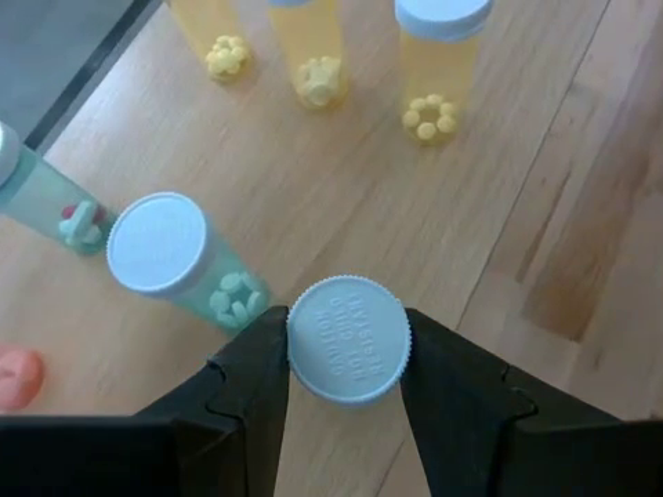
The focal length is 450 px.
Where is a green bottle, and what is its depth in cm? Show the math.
Pixel: (347, 340)
Endpoints: (349, 275), (349, 403)
Size in the image = 403 - 275 = 128 px
Physical size ≈ 2.5 cm
Distance from the camera = focal length · physical size / size in the image = 450 · 2.5 / 128 = 8.8 cm
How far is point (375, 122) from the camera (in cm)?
17.8
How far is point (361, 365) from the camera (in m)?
0.086
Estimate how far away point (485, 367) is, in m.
0.074
